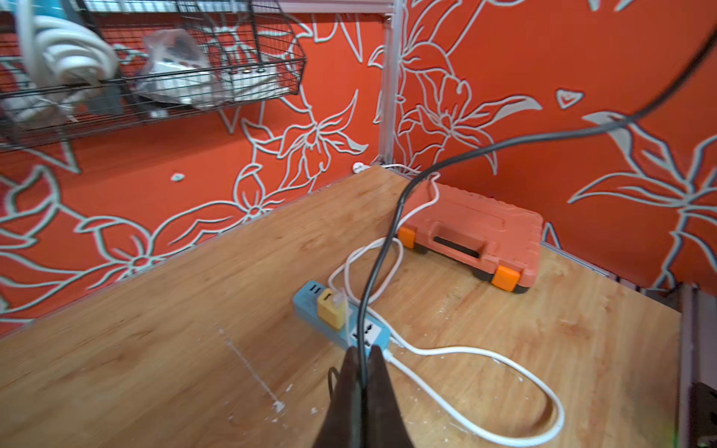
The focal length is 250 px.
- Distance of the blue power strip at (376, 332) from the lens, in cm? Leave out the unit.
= 35.9
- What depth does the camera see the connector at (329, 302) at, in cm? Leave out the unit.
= 34.2
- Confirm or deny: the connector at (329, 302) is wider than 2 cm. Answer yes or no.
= Yes.
